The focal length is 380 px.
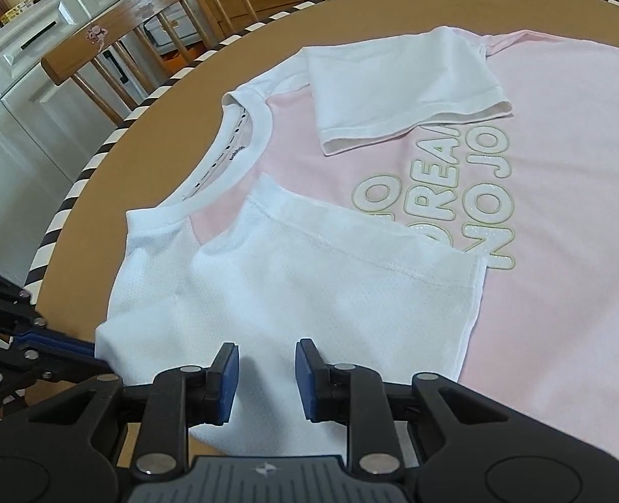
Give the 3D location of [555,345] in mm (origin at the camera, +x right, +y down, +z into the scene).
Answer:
(106, 38, 133)

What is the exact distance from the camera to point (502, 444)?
0.189 ft

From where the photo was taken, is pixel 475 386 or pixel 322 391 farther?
pixel 475 386

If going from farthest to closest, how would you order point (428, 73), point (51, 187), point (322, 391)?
point (51, 187) > point (428, 73) > point (322, 391)

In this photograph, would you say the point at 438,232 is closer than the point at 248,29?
Yes

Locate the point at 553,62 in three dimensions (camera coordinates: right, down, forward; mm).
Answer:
(218, -167, 251)

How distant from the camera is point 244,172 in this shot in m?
0.256

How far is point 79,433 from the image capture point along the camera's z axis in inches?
2.18

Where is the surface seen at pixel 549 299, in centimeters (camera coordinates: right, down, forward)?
(11.0, 2.0, 14.7)

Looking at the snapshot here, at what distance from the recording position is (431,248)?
0.585ft

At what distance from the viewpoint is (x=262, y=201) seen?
22.9cm

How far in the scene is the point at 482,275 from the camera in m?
0.162

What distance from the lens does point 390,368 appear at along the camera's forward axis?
0.149m

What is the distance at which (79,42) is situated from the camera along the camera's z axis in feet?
1.560

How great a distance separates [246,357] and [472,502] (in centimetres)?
13.7

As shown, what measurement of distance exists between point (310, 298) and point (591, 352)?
136 millimetres

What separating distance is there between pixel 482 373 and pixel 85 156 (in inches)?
43.92

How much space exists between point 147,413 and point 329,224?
0.496ft

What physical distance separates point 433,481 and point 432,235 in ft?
0.483

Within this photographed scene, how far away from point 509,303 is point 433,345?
0.136 feet

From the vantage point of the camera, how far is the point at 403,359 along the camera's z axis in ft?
0.490

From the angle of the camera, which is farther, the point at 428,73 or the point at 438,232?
the point at 428,73

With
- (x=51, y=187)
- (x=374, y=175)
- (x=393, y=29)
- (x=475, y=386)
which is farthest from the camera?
(x=51, y=187)
